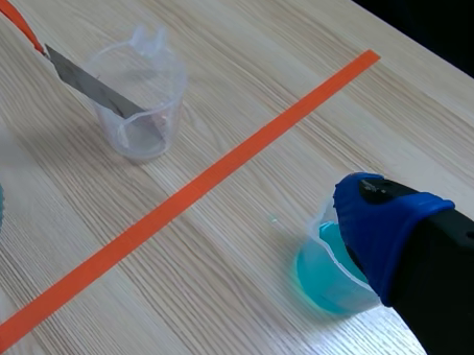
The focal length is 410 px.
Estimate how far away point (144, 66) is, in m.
0.420
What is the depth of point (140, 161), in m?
0.422
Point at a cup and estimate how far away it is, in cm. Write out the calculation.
Location: (139, 67)
Edges: (121, 43), (165, 150)
Size in the image = sqrt((165 - 121)^2 + (150 - 43)^2) = 116 px
Actual size: about 11.1 cm
Depth = focal length * actual size / size in the image = 410 * 11.1 / 116 = 39.2 cm
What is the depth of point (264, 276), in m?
0.369
